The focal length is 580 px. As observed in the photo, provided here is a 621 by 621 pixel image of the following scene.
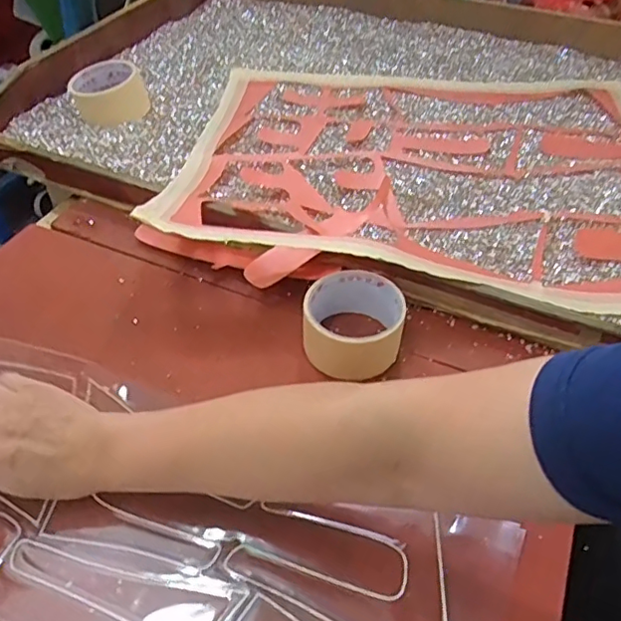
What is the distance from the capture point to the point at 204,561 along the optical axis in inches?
15.64

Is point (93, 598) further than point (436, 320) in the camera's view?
No

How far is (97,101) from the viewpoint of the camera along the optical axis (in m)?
0.751

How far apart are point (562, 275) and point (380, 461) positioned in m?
0.356

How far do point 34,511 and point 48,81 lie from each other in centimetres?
61.4

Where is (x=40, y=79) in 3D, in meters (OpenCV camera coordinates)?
(-0.366, -0.313, 0.784)

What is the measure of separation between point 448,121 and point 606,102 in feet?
0.701

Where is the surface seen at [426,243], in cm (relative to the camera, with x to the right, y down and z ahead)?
(12.4, -7.2, 62.0)

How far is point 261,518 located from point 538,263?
38.0 centimetres

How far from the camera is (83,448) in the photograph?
0.397m

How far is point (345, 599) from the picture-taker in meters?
0.383

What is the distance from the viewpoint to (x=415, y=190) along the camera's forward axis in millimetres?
673

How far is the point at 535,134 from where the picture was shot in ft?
2.420

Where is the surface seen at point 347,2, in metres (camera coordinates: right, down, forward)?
(0.065, -0.539, 1.014)

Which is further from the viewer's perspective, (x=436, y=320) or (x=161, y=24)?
(x=161, y=24)

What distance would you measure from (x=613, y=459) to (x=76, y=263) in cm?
52.3

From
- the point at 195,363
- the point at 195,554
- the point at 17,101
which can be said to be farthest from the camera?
the point at 17,101

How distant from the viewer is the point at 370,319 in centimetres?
54.8

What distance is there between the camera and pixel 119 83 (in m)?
0.775

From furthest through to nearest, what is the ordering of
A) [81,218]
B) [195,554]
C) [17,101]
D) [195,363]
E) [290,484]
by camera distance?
1. [17,101]
2. [81,218]
3. [195,363]
4. [195,554]
5. [290,484]

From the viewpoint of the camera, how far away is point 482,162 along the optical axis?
703 millimetres

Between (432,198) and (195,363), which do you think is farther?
(432,198)

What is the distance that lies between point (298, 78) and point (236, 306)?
0.460 metres
